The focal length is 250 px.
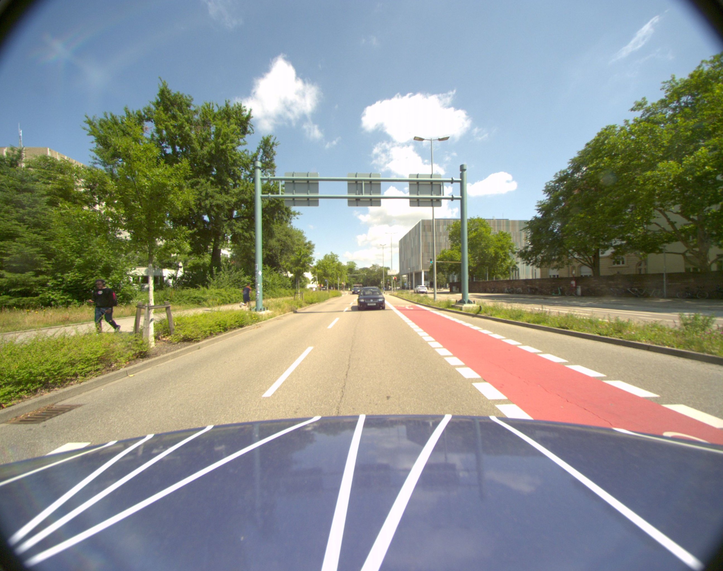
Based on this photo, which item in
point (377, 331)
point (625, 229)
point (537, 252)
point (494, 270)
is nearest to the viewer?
point (377, 331)

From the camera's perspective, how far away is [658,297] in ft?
74.0

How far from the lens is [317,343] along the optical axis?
7576 mm

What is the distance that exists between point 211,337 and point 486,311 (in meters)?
10.8

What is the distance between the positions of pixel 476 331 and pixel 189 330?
8.85 meters

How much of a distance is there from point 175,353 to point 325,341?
12.5 ft

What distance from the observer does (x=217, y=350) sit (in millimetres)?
7076

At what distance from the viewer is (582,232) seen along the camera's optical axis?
76.5 ft

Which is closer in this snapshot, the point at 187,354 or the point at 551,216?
the point at 187,354

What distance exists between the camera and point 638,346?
213 inches

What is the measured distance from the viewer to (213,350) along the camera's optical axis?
702 cm

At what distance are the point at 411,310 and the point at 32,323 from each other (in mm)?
16240

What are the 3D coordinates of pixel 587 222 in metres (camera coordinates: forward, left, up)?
(23.15, -20.50, 5.95)

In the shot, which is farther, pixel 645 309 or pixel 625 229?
pixel 625 229

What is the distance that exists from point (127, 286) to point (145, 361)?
12008mm

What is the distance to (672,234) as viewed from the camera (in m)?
23.5

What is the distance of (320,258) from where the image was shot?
78590 millimetres

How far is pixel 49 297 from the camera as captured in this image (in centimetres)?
1222

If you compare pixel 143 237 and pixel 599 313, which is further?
pixel 599 313

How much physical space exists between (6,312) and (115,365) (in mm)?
12405

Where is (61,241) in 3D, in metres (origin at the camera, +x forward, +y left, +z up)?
(12.02, 14.28, 2.19)

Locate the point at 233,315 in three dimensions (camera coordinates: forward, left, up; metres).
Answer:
(9.81, 5.00, -1.04)

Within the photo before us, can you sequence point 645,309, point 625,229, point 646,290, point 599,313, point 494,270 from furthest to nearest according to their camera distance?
point 494,270 → point 646,290 → point 625,229 → point 645,309 → point 599,313
